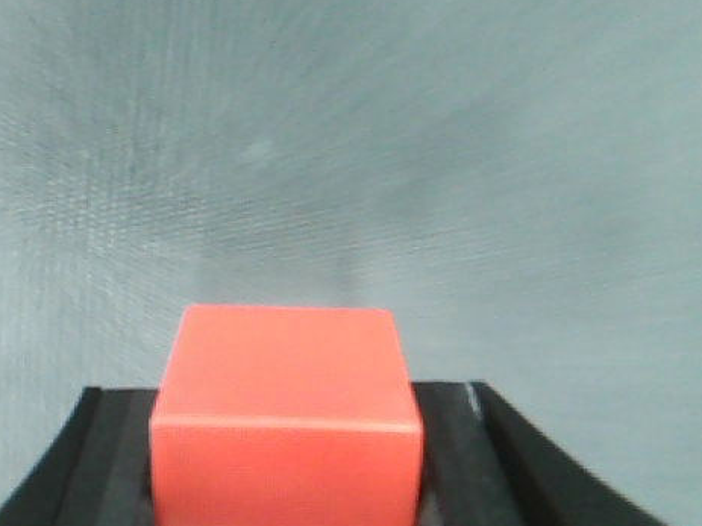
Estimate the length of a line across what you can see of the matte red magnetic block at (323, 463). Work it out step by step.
True size ≈ 3.4 cm
Opposite edges: (152, 463), (420, 463)
Apparent size = 420 − 152 = 268 px
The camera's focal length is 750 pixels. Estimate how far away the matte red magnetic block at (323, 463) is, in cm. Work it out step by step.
Depth = focal length × true size ÷ apparent size = 750 × 3.4 ÷ 268 = 9.5 cm
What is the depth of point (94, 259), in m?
0.18
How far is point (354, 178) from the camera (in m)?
0.18
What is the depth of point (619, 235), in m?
0.18
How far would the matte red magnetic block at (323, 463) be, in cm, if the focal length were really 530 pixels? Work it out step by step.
Depth = focal length × true size ÷ apparent size = 530 × 3.4 ÷ 268 = 6.7 cm
